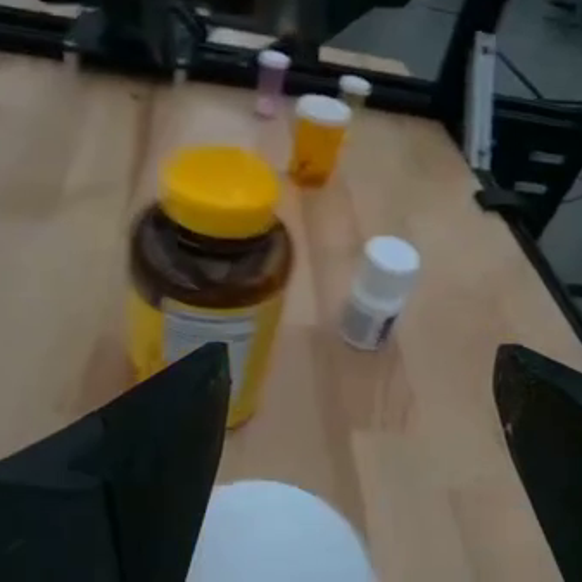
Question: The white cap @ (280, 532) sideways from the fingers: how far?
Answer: left 0.019m

